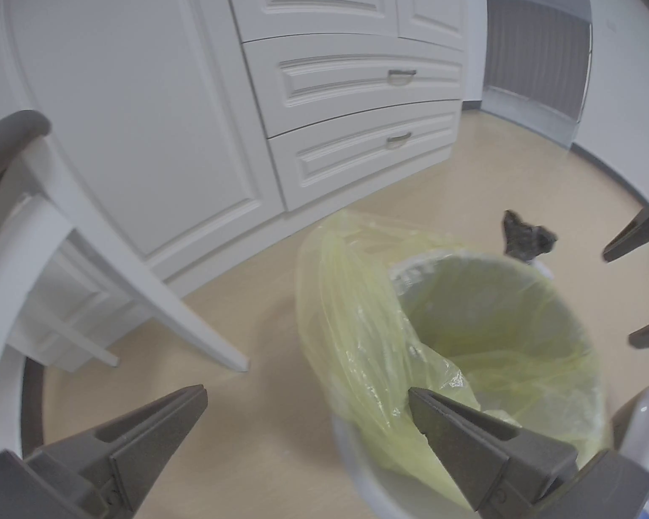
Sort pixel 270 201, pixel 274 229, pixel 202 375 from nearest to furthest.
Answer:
1. pixel 202 375
2. pixel 270 201
3. pixel 274 229

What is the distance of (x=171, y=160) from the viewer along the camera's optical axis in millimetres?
308

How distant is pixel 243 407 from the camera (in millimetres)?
308

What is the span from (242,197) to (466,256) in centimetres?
41.3

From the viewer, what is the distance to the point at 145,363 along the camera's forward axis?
36.6 centimetres

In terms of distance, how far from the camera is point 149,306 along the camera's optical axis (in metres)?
0.177

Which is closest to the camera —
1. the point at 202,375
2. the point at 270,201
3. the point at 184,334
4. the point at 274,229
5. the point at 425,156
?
the point at 184,334

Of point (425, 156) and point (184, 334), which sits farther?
point (425, 156)

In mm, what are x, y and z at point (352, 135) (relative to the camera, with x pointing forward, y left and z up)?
(509, -72, 307)

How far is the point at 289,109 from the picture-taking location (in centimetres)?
38.3

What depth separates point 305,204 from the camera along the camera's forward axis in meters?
0.560

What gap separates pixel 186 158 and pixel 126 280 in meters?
0.273

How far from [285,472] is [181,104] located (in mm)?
602

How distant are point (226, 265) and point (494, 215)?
2.605 ft

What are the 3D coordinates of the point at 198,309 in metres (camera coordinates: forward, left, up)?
(0.457, 0.296, -0.114)

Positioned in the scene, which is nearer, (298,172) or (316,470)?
(316,470)

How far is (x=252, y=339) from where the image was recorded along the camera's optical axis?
39.9cm

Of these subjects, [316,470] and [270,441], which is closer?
[316,470]

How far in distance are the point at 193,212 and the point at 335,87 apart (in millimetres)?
392

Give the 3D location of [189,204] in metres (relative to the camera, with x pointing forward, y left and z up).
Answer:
(0.372, 0.257, 0.111)

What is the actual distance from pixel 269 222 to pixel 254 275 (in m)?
0.134

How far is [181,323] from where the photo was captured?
210 millimetres

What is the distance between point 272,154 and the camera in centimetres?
42.1
